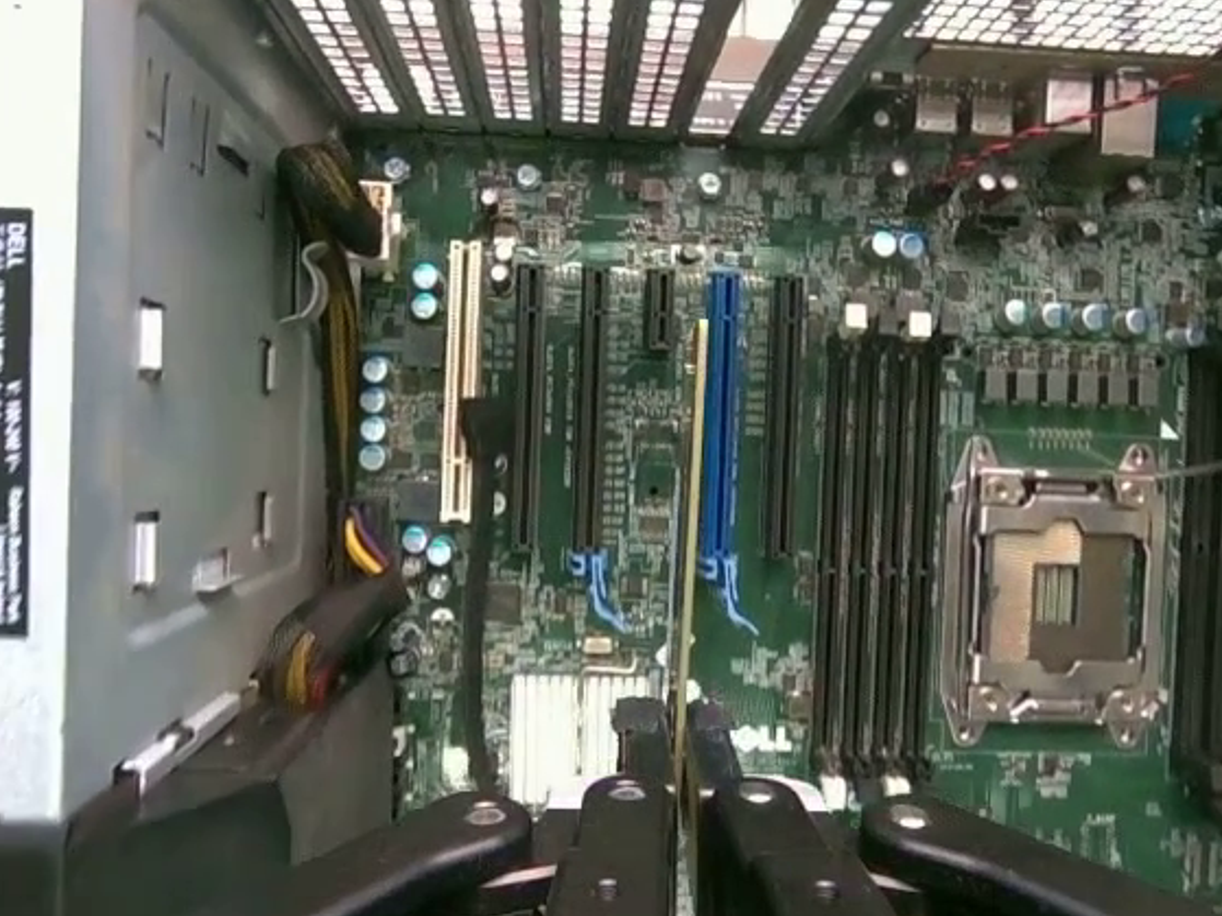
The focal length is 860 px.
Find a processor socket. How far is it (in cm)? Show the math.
Position in the image: (1050, 552)
Edges: (1050, 722), (1056, 468)
Apparent size = √((1056 − 1050)² + (722 − 468)²) = 254 px
Actual size ≈ 8.4 cm
Depth = focal length × actual size / apparent size = 860 × 8.4 / 254 = 28.4 cm
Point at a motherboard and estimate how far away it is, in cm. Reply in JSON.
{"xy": [958, 407], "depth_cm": 28.5}
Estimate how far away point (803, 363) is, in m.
0.282
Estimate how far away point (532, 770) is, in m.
0.271
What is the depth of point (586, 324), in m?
0.273
